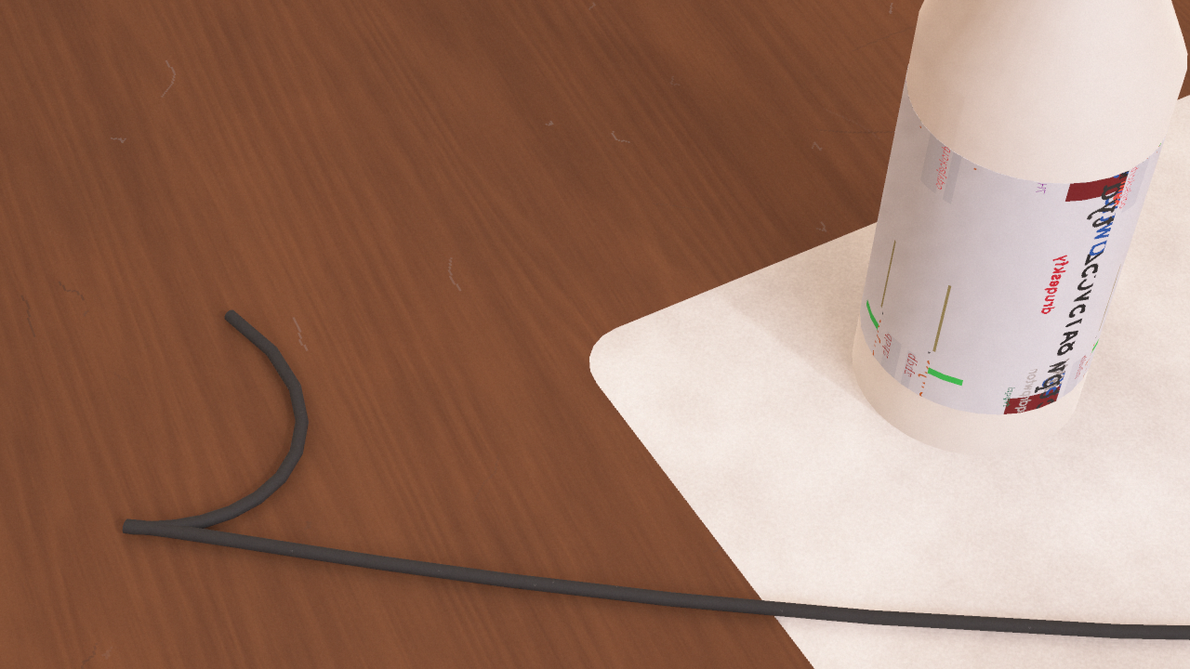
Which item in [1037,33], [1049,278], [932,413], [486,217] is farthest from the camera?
[486,217]

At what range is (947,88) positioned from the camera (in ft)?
1.35

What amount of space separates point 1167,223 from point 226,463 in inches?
9.89

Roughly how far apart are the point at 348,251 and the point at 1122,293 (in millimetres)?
197

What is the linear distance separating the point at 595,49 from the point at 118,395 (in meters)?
0.17

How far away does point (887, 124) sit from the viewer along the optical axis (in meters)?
0.56

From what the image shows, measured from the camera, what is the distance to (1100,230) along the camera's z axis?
42.9 cm

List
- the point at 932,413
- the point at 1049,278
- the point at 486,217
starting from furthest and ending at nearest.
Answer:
the point at 486,217 → the point at 932,413 → the point at 1049,278

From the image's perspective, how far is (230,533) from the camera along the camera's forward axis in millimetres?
451

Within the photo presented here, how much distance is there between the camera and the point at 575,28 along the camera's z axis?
22.84 inches

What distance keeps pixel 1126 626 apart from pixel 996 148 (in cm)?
11.2

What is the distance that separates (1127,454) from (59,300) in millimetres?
261

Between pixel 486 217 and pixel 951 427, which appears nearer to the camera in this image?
pixel 951 427

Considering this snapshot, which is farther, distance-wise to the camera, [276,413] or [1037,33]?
[276,413]

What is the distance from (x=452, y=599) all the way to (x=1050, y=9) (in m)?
0.18

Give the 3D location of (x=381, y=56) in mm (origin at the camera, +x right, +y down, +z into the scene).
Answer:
(-60, -78, 569)

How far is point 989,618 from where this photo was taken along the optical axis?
1.456 feet

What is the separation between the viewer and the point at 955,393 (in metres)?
0.47

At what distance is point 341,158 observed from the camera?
540 mm

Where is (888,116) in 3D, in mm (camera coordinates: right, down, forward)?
(81, -60, 560)

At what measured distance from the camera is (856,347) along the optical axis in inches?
19.34

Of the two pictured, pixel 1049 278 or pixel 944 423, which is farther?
pixel 944 423

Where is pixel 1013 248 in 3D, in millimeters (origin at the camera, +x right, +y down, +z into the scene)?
(88, -18, 429)
